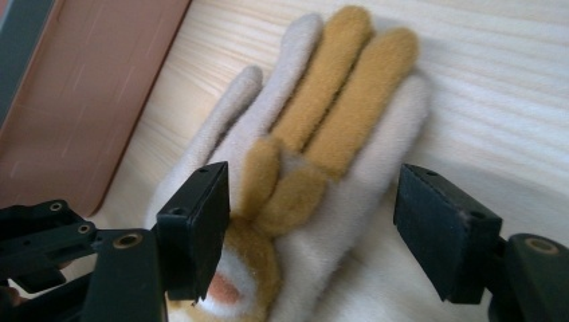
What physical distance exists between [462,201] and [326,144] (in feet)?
0.179

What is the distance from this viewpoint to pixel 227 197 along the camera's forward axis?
0.093 metres

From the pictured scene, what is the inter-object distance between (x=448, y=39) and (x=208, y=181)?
11.0cm

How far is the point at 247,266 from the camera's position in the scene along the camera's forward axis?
9.0 centimetres

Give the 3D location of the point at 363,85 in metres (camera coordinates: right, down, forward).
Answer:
(0.031, -0.030, 0.113)

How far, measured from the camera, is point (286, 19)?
0.167m

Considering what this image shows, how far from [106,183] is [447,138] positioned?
0.758ft

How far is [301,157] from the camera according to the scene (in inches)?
4.55

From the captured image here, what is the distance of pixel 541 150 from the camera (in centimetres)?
9.5

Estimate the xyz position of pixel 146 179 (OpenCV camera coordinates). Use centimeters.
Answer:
(-9.8, 1.3, 20.8)

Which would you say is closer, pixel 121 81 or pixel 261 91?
pixel 261 91

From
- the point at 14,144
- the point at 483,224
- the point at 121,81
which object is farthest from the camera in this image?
the point at 121,81

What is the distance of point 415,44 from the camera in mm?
110

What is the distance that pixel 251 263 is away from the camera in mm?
94

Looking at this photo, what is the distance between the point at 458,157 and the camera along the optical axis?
10.8cm

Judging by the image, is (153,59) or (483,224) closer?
(483,224)

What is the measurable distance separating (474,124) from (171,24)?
20.7 cm
